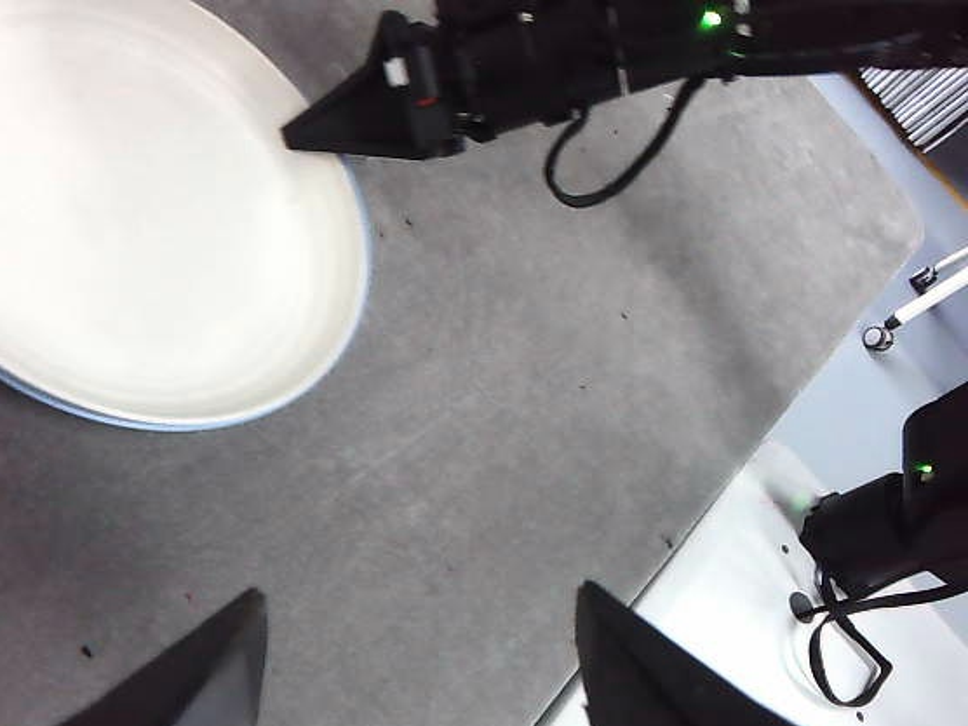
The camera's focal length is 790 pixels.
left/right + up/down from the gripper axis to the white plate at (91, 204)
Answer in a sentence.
Move 14.9 centimetres left and 3.7 centimetres up.
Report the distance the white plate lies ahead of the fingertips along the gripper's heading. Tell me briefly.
Looks like 25.9 centimetres.
